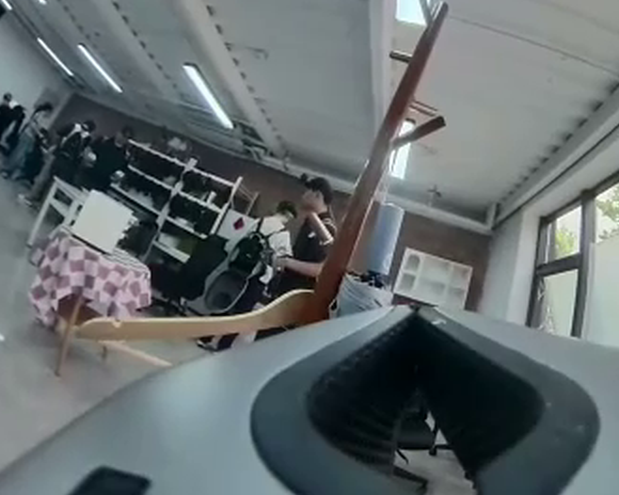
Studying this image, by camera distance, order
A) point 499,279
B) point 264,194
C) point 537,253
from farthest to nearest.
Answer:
point 264,194
point 499,279
point 537,253

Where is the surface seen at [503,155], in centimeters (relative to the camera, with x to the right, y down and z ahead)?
(203.9, -93.1, 243.7)

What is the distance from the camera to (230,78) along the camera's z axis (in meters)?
3.237

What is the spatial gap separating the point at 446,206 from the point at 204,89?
147.49 inches

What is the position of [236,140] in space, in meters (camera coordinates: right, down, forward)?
(-1.315, -1.740, 4.793)

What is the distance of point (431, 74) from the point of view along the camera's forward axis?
6.244ft

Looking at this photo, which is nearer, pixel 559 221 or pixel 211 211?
pixel 559 221

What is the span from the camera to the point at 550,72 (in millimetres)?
1262

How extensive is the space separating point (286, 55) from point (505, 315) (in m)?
3.801

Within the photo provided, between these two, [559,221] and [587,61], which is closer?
[587,61]

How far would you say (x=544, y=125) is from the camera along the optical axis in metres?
1.746

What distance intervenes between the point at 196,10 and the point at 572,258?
15.033ft

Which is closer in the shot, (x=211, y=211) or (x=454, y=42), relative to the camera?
(x=454, y=42)

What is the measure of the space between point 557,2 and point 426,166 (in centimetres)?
265.1

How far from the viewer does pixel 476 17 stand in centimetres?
121.5

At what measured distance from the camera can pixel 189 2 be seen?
2.202 metres

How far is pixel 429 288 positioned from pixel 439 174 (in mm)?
1649

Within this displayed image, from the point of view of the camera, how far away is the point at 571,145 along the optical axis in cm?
167.3

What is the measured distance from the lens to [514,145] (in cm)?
221.1

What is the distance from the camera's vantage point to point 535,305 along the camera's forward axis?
2674 millimetres

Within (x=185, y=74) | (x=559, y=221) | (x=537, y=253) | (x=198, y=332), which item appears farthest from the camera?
(x=185, y=74)

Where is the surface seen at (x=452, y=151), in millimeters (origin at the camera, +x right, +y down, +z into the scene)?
(1593, -1066, 2817)

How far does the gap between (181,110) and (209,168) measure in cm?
114.0
